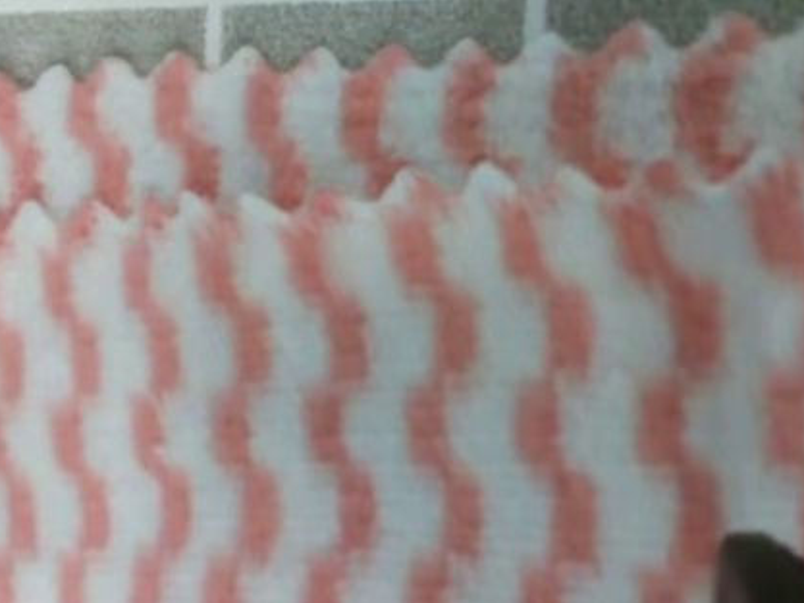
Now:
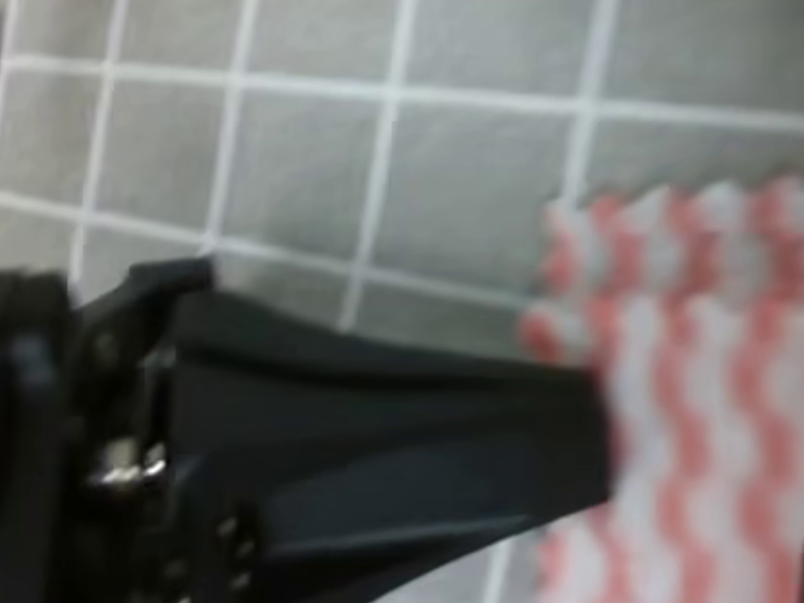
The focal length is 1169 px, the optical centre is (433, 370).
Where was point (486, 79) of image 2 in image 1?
out of view
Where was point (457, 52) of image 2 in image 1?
out of view
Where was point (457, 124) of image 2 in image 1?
out of view
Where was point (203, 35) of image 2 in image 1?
out of view
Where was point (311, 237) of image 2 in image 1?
out of view
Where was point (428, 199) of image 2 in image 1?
out of view
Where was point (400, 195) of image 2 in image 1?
out of view
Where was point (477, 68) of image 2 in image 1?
out of view
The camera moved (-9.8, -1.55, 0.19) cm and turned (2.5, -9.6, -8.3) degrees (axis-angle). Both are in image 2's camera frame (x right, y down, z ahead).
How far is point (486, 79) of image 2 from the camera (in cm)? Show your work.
Same point in image 1: out of view, so can't triangulate
Estimated depth ≈ 23.1 cm
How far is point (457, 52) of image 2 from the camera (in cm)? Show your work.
Same point in image 1: out of view, so can't triangulate
Estimated depth ≈ 23.6 cm
